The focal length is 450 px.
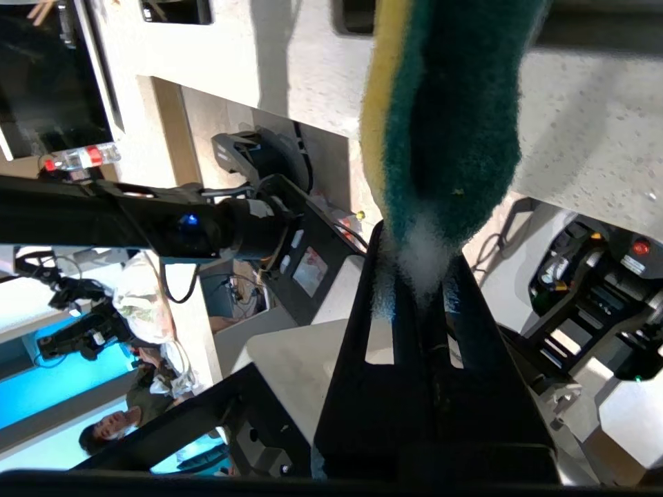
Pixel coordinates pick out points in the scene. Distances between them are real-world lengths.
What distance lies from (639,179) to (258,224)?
0.461 metres

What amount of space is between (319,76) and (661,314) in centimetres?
88.3

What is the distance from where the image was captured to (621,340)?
98.2 cm

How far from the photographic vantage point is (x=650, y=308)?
875 mm

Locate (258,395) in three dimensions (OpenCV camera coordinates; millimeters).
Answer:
(-47, 98, 301)

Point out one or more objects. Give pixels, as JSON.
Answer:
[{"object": "sponge", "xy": [450, 110]}]

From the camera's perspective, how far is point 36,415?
3505 millimetres

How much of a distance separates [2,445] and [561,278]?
3.877 meters

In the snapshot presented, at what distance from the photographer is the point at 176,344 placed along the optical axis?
1783 millimetres

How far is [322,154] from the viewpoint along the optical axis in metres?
2.084

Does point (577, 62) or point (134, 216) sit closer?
point (577, 62)

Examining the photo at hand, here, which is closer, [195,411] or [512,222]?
[195,411]

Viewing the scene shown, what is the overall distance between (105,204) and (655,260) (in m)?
0.928

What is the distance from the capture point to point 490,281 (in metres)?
1.167

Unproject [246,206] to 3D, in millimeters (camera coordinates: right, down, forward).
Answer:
(-111, -56, 611)

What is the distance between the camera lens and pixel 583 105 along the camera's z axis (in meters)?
0.262

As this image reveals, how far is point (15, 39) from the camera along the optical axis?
108.0 cm
